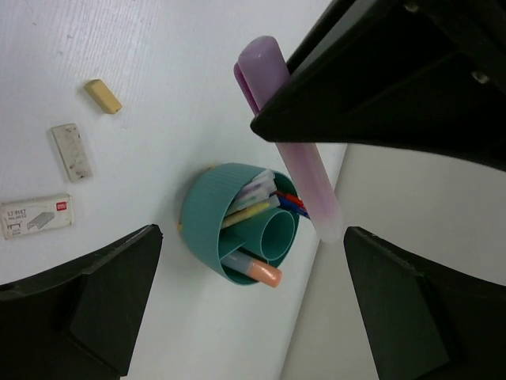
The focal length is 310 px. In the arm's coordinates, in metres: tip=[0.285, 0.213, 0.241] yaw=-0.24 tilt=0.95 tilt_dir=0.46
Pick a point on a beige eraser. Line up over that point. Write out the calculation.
Beige eraser: pixel (96, 87)
Spot straight below the gripper: (83, 163)
Offset right in the image ≈ 0.019 m
Offset up in the image ≈ 0.070 m
Image right, in the arm's axes = (cos(yaw), sin(yaw)) = (cos(-0.24), sin(-0.24)) = (0.971, -0.238)
Image up, in the arm's axes = (-sin(yaw), cos(yaw)) = (0.238, 0.971)
Move = offset right * image right + offset up * image up = 0.019 * (0.971, -0.238) + 0.070 * (0.238, 0.971) = (0.035, 0.063) m
Goal = tip + move = (0.285, 0.213) + (0.035, 0.063) = (0.320, 0.276) m
Length of the move = sqrt(0.035^2 + 0.063^2) = 0.072 m
Lined up before moving (within 0.02 m)? 0.072 >= 0.02, so no
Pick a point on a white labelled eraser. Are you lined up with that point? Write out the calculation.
White labelled eraser: pixel (48, 213)
Spot straight below the gripper: (83, 163)
Offset right in the image ≈ -0.038 m
Offset up in the image ≈ -0.040 m
Image right, in the arm's axes = (cos(yaw), sin(yaw)) = (cos(-0.24), sin(-0.24)) = (0.971, -0.238)
Image up, in the arm's axes = (-sin(yaw), cos(yaw)) = (0.238, 0.971)
Move = offset right * image right + offset up * image up = -0.038 * (0.971, -0.238) + (-0.040) * (0.238, 0.971) = (-0.046, -0.030) m
Goal = tip + move = (0.285, 0.213) + (-0.046, -0.030) = (0.239, 0.183) m
Length of the move = sqrt((-0.046)^2 + (-0.030)^2) = 0.055 m
Lined up (within 0.02 m)? 0.055 >= 0.02, so no
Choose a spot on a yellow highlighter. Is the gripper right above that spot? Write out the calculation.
Yellow highlighter: pixel (262, 206)
Spot straight below the gripper: (83, 163)
Offset right in the image ≈ 0.153 m
Offset up in the image ≈ -0.061 m
Image right, in the arm's axes = (cos(yaw), sin(yaw)) = (cos(-0.24), sin(-0.24)) = (0.971, -0.238)
Image up, in the arm's axes = (-sin(yaw), cos(yaw)) = (0.238, 0.971)
Move = offset right * image right + offset up * image up = 0.153 * (0.971, -0.238) + (-0.061) * (0.238, 0.971) = (0.134, -0.096) m
Goal = tip + move = (0.285, 0.213) + (0.134, -0.096) = (0.419, 0.117) m
Length of the move = sqrt(0.134^2 + (-0.096)^2) = 0.165 m
Lined up (within 0.02 m)? 0.165 >= 0.02, so no
